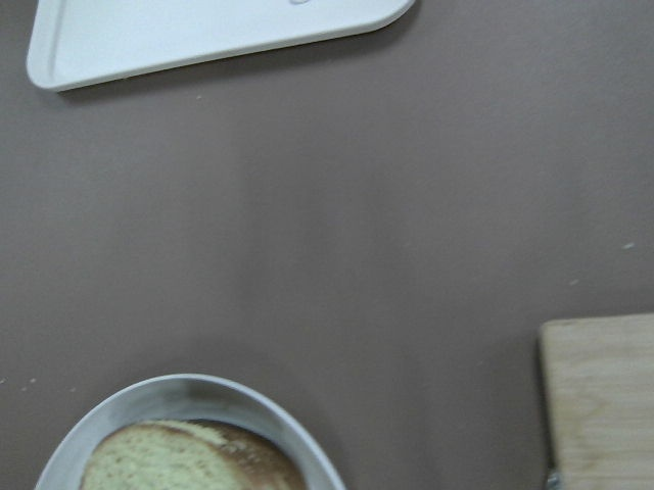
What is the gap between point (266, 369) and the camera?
26.3 cm

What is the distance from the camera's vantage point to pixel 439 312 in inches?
9.45

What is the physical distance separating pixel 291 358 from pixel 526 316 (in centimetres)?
12.3

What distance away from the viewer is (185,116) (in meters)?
0.321

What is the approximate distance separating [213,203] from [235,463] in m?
0.155

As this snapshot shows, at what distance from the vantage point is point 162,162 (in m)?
0.319

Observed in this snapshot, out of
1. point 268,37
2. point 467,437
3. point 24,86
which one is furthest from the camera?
point 24,86

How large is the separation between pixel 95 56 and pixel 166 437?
294 mm

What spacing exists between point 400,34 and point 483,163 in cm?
9.7

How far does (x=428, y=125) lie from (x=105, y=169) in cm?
22.5

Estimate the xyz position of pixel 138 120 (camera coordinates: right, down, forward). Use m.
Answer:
(-0.134, -0.087, 0.335)

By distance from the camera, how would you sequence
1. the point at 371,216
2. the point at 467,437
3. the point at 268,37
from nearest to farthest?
1. the point at 467,437
2. the point at 371,216
3. the point at 268,37

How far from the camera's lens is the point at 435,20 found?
27.7 cm

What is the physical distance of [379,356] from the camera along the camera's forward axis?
24.5cm

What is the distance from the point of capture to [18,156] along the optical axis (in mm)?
367

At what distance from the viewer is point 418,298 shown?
245mm

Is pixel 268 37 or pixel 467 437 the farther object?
pixel 268 37

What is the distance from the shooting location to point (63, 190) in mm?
343

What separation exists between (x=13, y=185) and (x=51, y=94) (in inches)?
3.04

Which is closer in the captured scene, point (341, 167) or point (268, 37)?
point (341, 167)

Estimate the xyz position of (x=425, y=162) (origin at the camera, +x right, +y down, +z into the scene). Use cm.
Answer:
(5.4, -4.4, 26.0)

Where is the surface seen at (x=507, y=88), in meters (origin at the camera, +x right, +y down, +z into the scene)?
(0.097, -0.084, 0.255)
